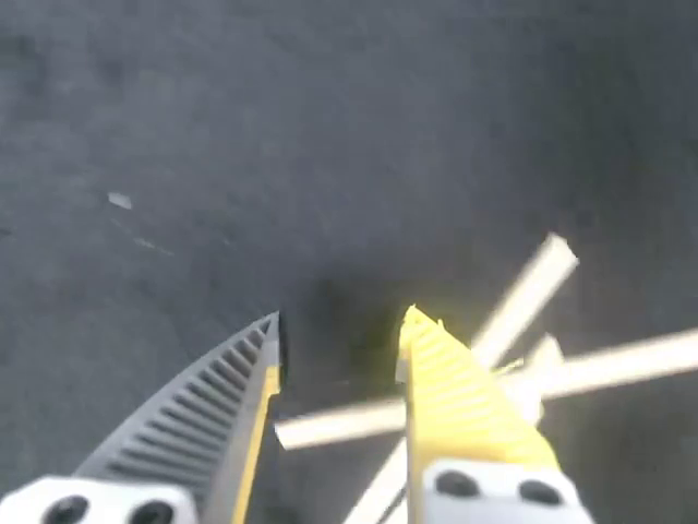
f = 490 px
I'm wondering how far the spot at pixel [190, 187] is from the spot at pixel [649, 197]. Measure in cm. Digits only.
12.5
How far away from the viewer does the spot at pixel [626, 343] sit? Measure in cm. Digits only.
15.6
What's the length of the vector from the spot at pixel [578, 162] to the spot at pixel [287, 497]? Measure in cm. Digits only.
14.7
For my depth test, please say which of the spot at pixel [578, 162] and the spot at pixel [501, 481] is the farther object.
spot at pixel [578, 162]
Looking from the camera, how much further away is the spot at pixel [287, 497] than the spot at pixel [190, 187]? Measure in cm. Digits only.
4.8
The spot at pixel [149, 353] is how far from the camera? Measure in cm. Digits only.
15.3
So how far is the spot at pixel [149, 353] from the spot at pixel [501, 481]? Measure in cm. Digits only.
11.4
